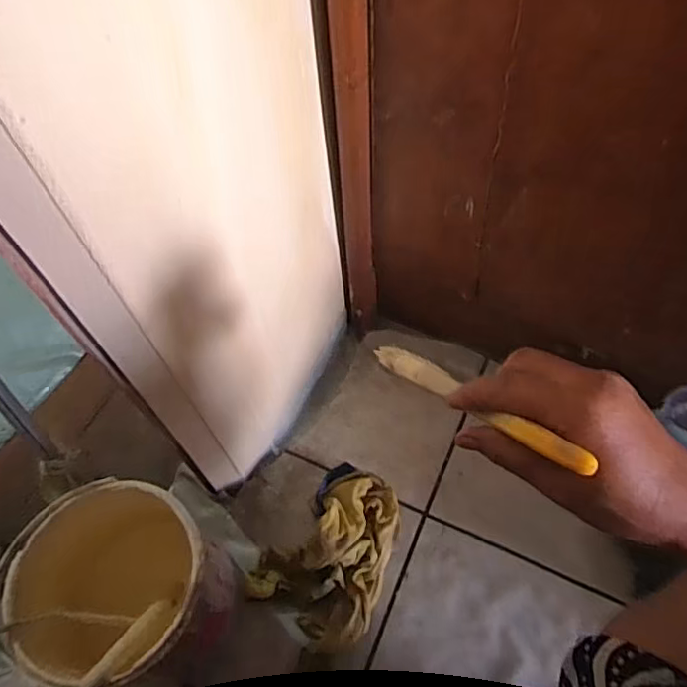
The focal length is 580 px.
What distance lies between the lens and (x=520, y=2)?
408 mm

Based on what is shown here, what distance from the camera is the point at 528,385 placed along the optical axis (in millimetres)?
307

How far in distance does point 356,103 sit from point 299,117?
0.183 ft

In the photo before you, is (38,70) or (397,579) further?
(397,579)

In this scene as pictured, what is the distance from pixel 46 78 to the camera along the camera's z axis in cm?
27.1

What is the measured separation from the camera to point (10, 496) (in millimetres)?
803

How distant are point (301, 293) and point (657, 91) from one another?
1.327 feet

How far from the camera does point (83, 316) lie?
39.0cm

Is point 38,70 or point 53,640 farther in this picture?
point 53,640

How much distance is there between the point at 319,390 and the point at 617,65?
55.3 centimetres

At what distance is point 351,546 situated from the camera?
0.675 m

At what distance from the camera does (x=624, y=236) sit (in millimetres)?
526

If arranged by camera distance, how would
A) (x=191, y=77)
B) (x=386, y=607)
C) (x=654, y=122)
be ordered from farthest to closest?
(x=386, y=607), (x=654, y=122), (x=191, y=77)

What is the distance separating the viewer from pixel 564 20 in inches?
15.79

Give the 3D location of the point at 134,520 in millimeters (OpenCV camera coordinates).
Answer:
(-277, 234, 773)

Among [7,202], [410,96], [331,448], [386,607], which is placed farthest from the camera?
[331,448]

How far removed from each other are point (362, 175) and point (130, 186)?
32.0 cm

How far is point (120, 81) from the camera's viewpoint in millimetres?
310

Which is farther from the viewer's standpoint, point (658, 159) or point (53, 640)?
point (53, 640)

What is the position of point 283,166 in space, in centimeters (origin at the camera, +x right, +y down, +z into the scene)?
(-5.4, -15.9, 52.6)

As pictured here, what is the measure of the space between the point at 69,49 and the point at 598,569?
0.744m

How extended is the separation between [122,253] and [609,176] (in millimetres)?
383

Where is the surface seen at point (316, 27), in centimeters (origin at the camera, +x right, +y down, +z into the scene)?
(-2.3, -26.4, 48.7)
